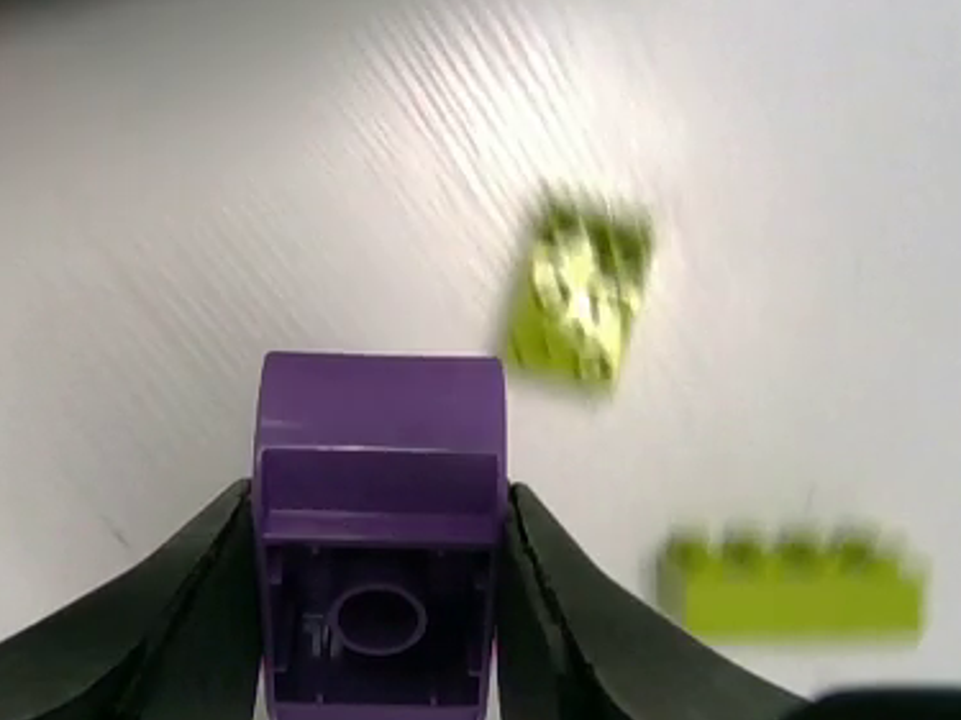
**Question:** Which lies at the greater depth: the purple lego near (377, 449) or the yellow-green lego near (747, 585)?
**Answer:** The yellow-green lego.

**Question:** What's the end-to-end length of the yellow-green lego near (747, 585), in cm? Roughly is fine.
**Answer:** 7 centimetres.

